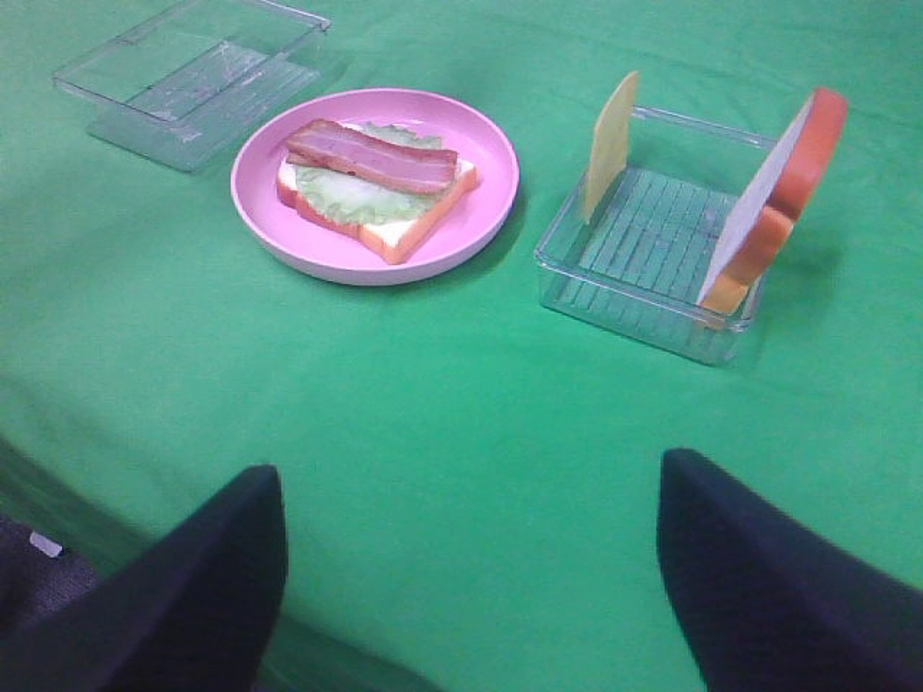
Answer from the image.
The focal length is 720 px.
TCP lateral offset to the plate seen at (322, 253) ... Left: 3.5 in.
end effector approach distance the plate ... 15.0 in.
